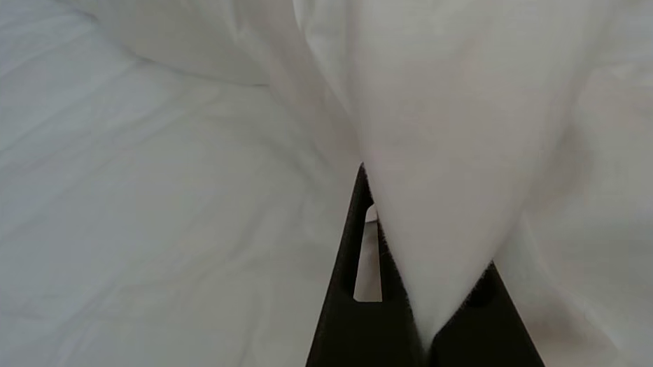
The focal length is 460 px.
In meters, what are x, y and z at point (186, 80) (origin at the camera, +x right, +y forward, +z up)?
(-0.128, 0.432, 0.095)

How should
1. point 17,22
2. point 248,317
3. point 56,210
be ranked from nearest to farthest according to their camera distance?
point 248,317, point 56,210, point 17,22

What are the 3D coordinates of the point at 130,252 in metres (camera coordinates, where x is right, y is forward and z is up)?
(-0.137, 0.332, -0.049)

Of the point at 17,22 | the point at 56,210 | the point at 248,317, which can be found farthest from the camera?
the point at 17,22

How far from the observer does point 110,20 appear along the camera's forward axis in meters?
0.46

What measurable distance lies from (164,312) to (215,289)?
0.112 feet

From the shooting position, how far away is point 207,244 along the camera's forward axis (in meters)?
0.32

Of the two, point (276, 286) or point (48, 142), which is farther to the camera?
point (48, 142)

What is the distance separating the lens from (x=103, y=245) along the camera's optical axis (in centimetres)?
34.2

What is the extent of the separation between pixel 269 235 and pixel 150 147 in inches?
5.76

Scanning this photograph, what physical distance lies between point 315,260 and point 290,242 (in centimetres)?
2.3

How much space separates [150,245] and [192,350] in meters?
0.09

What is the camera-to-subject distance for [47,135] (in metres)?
0.43

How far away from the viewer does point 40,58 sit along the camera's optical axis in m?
0.50

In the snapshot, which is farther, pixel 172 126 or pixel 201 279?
pixel 172 126

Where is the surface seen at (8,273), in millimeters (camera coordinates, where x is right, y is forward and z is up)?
(-229, 346, -65)

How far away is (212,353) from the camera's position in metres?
0.27

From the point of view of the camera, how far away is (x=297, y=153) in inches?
13.84

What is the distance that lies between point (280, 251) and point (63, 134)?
251 millimetres

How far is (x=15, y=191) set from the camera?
0.39m

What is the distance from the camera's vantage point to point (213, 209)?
0.34m

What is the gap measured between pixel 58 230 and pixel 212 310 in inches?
6.08
